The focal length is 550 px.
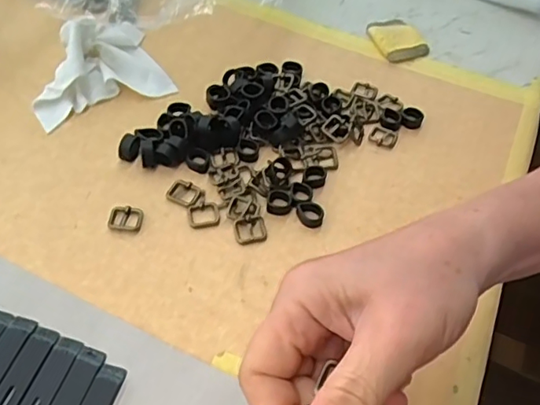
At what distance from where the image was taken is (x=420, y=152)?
0.453 meters

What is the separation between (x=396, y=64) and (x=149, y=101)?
23.5cm

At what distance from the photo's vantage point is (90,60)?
482 mm

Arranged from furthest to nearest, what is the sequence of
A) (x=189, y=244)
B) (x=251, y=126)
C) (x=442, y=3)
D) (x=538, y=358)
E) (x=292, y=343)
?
1. (x=538, y=358)
2. (x=442, y=3)
3. (x=251, y=126)
4. (x=189, y=244)
5. (x=292, y=343)

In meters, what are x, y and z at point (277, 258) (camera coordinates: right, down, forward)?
(0.005, 0.039, 0.380)

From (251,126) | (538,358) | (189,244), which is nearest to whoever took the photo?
(189,244)

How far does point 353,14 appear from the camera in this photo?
600 mm

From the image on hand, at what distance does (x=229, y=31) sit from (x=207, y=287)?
285 mm

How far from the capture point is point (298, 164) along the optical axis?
436mm

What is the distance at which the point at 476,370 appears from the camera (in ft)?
1.092

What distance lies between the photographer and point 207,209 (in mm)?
401

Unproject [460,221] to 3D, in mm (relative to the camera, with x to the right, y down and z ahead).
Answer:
(86, 9, 248)

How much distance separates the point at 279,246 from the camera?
0.387 m

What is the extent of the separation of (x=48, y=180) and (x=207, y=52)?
200mm

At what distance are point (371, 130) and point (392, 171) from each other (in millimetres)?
49

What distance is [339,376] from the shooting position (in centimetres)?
20.8

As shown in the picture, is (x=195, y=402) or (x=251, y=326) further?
(x=251, y=326)

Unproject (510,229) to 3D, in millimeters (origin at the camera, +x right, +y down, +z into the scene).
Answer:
(111, 12, 252)

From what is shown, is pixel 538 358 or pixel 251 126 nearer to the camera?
pixel 251 126

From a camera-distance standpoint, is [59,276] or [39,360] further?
[59,276]

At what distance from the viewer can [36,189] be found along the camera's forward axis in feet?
1.320

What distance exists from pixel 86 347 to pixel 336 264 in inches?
6.99

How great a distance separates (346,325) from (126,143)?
257 millimetres
